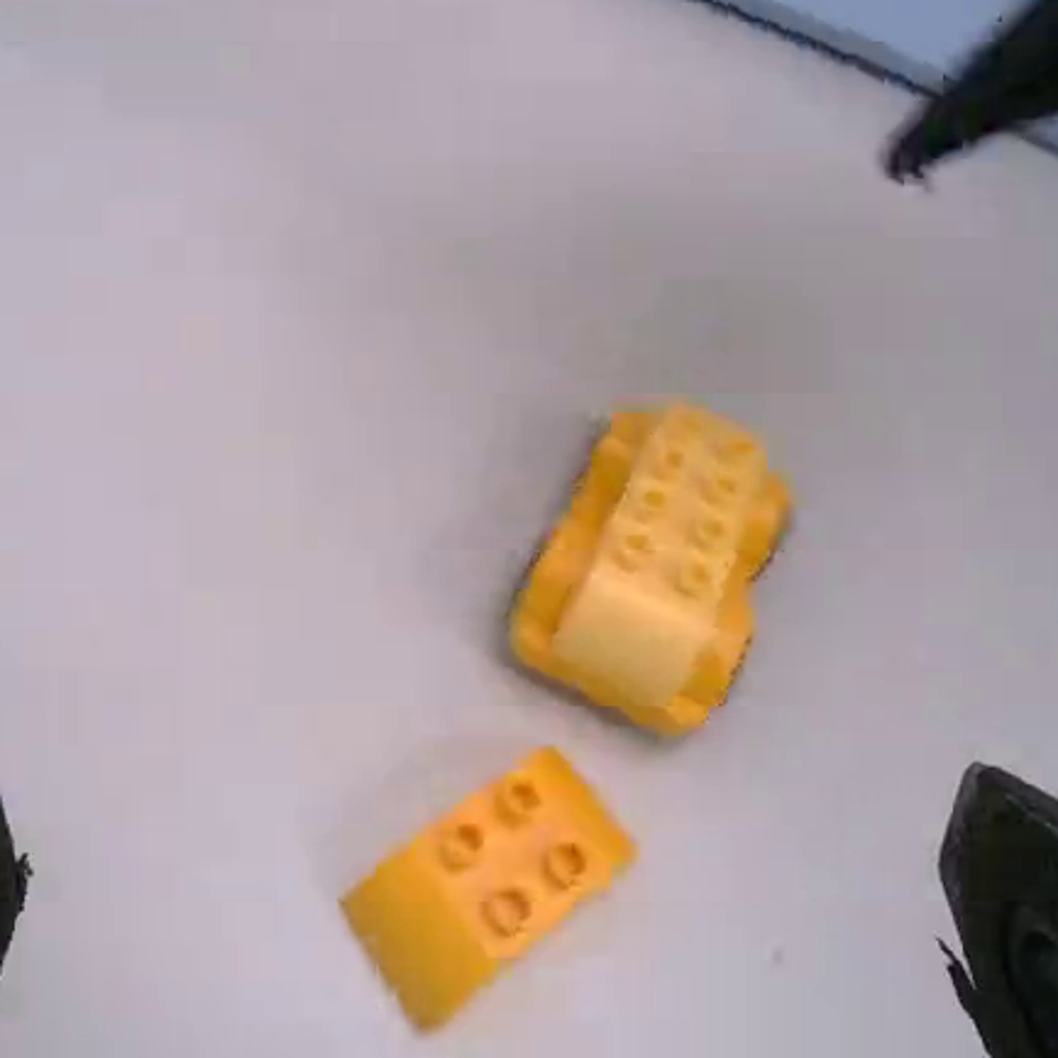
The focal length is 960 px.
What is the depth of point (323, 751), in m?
0.230
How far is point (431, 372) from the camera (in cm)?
31.6
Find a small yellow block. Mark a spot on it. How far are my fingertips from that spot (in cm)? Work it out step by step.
Where the fingertips would meet: pixel (480, 827), depth ≈ 9.5 cm
Small yellow block: pixel (489, 883), depth ≈ 19.9 cm
Ahead = object depth - fingertip depth = 19.9 - 9.5 = 10.4 cm
Right of the fingertips ≈ 0.2 cm
Down from the fingertips ≈ 5.0 cm
Distance = √(ahead² + right² + down²) = √(10.4² + 0.2² + 5.0²) = 11.5 cm
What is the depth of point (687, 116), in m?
0.455
